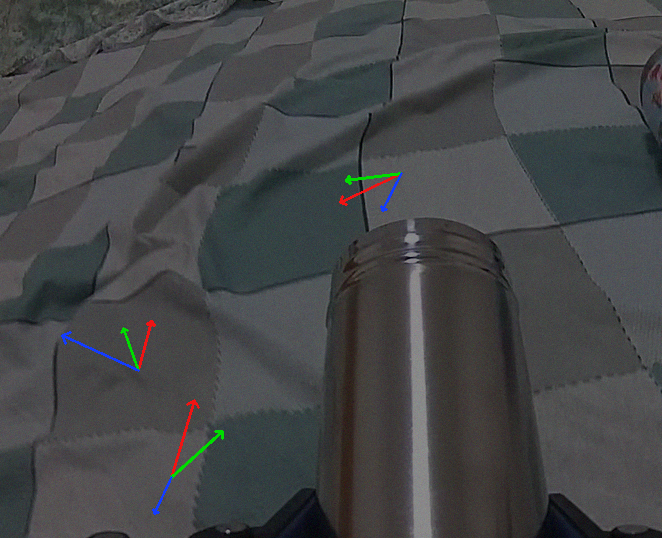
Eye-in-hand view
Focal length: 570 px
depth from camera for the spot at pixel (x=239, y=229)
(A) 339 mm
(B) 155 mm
A
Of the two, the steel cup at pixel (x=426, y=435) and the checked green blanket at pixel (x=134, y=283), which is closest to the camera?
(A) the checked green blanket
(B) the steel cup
B
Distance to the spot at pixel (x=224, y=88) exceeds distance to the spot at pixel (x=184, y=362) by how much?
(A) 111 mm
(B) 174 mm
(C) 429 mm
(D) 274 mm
D
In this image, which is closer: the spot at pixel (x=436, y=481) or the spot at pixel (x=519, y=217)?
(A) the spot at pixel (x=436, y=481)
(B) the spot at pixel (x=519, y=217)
A
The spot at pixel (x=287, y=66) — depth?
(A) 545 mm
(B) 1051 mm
A
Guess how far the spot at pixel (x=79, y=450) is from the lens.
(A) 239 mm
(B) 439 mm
A
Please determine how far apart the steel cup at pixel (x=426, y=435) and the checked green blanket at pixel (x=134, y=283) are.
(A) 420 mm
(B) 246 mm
B
